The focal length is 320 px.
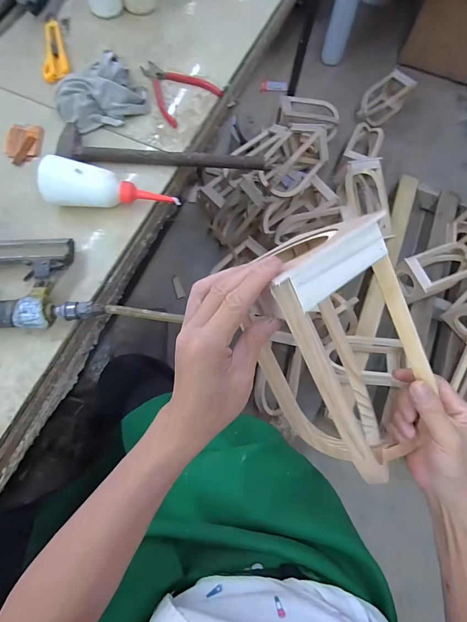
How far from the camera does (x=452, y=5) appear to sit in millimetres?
1471

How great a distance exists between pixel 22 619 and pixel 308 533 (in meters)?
0.285

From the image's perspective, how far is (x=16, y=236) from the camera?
1.531ft

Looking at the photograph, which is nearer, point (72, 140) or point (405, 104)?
point (72, 140)

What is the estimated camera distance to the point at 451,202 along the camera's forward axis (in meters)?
1.246

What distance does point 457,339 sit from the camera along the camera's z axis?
102.8 cm

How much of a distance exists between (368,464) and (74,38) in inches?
32.07

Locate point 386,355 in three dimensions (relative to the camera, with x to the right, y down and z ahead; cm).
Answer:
(48.8, 14.3, 101.3)

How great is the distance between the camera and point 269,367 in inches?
13.90

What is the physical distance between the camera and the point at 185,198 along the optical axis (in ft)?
4.267

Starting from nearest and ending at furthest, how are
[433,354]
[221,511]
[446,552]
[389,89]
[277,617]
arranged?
1. [277,617]
2. [446,552]
3. [221,511]
4. [433,354]
5. [389,89]

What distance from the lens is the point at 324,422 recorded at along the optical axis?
106.2cm

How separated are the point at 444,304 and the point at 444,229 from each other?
298 mm

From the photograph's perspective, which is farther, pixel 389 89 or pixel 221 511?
pixel 389 89

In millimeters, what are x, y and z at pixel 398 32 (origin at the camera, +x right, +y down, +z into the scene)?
(978, -1653, 1882)

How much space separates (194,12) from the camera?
2.057ft

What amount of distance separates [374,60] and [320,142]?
58.56 inches

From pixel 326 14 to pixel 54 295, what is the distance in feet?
6.135

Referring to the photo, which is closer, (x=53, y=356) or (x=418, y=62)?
(x=53, y=356)

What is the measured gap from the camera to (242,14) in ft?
2.048

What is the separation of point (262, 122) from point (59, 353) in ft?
4.631

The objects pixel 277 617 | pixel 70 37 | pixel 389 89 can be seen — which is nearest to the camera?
pixel 277 617

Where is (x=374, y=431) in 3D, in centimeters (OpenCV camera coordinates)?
(16.6, 14.1, 37.2)
